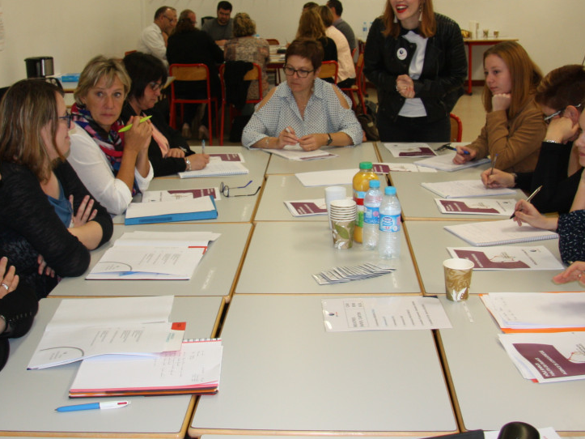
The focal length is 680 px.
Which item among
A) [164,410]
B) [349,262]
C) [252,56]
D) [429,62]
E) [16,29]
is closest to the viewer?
[164,410]

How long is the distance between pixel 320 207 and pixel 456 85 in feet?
5.18

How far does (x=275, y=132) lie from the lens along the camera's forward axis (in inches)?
160

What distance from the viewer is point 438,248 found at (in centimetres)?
237

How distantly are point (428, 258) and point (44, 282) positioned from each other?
50.7 inches

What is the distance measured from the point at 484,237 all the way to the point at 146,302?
47.8 inches

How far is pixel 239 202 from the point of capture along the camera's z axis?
2964 mm

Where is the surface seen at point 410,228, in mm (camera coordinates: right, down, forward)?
(443, 29, 2593)

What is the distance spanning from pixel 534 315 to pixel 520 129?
163 centimetres

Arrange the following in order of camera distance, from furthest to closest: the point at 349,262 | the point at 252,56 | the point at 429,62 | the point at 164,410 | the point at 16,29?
the point at 252,56 → the point at 16,29 → the point at 429,62 → the point at 349,262 → the point at 164,410

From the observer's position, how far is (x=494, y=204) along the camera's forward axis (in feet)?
9.40

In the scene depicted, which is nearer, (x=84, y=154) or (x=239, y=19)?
(x=84, y=154)

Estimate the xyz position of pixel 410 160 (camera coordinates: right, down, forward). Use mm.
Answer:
(631, -318, 3656)

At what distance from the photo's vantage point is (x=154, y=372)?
1553 millimetres

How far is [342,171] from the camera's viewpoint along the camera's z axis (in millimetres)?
3363

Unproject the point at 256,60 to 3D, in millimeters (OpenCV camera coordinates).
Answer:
(-389, -1732, 7277)

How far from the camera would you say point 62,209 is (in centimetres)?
256

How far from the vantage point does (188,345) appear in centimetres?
169

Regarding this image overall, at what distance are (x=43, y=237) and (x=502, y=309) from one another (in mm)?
1379

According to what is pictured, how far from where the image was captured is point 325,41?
22.9ft

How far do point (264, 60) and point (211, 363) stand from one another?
241 inches

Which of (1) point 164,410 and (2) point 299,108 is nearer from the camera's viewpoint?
(1) point 164,410

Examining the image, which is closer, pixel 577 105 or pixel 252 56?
pixel 577 105
